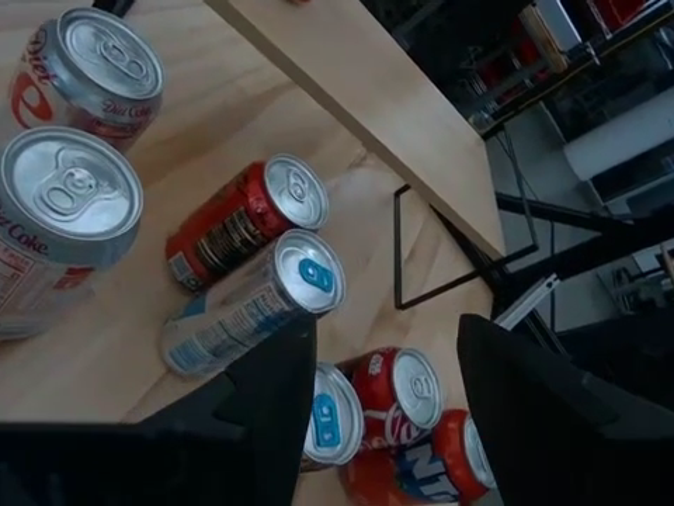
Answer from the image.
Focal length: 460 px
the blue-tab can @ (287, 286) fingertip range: 14 centimetres
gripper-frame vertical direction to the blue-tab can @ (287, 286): down
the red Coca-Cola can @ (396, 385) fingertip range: 19 centimetres
